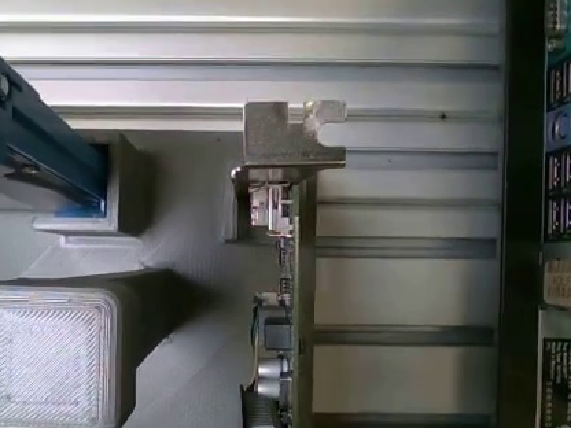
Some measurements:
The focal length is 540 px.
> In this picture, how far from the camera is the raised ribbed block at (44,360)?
~9.2 cm
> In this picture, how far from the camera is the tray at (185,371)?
~23.1 cm
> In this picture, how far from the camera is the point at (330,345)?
~24.4 cm
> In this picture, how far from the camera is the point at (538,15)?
~24.2 cm
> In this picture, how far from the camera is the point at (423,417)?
~24.4 cm
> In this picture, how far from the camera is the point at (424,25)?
~26.0 cm
